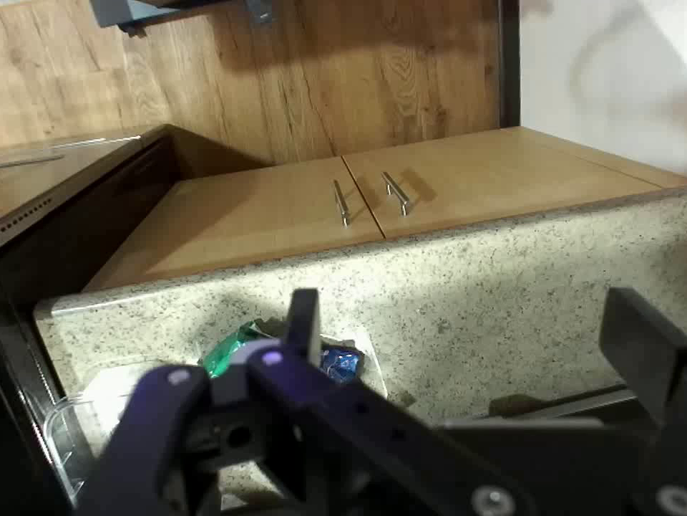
point column 450, row 294 observed depth:
617 millimetres.
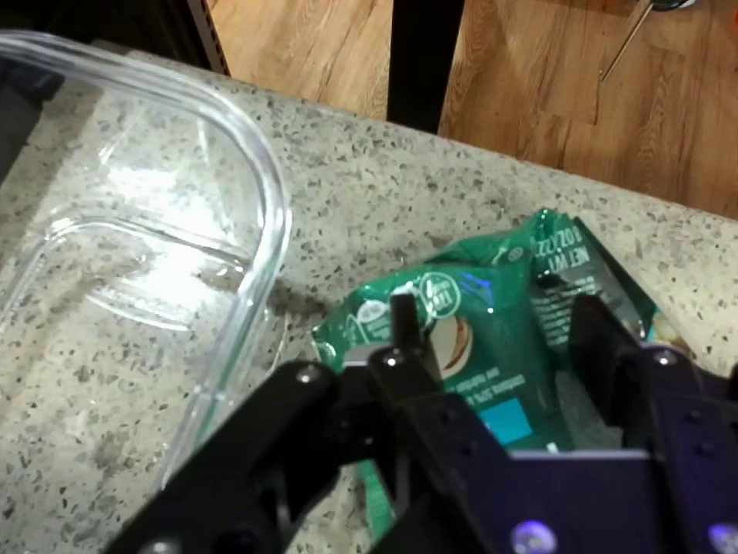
point column 634, row 22 observed depth:
1381 millimetres.
